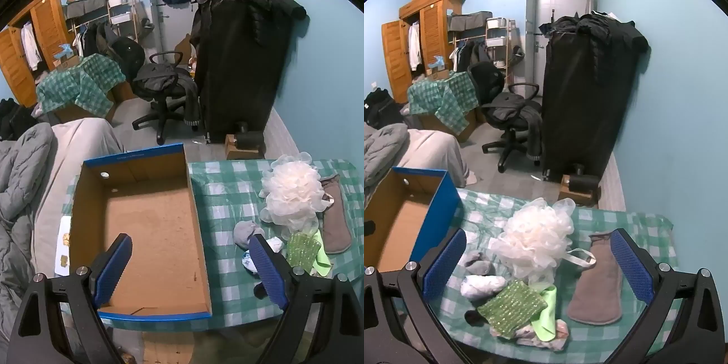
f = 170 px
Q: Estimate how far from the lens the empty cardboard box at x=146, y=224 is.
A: about 37.0 centimeters
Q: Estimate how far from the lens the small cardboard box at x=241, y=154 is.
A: about 126.2 centimeters
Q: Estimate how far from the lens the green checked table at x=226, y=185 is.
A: about 40.6 centimeters
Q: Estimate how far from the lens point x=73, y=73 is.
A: about 104.1 centimeters
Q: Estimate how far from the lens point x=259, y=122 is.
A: about 116.7 centimeters
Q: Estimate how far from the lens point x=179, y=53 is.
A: about 118.8 centimeters
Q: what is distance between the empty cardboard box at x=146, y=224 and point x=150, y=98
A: about 103.5 centimeters
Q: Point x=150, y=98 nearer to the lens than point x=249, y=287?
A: no
